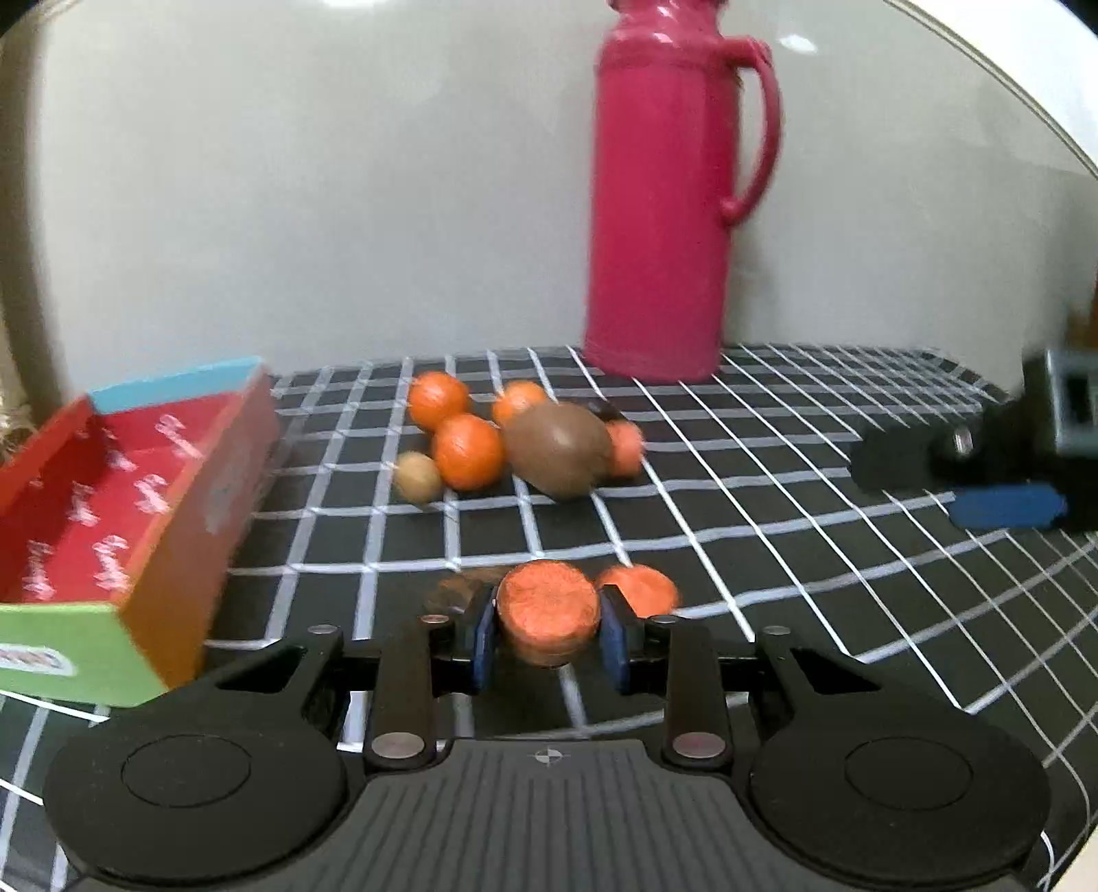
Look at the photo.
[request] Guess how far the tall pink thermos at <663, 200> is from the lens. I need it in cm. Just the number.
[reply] 36
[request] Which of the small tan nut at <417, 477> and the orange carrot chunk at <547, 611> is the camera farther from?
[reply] small tan nut
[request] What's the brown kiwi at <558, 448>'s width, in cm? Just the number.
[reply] 5
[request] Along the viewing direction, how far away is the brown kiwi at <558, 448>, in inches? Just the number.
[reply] 10
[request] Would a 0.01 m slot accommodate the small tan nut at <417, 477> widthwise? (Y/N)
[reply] N.
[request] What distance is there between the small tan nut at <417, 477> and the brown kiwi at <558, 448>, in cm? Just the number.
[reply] 7
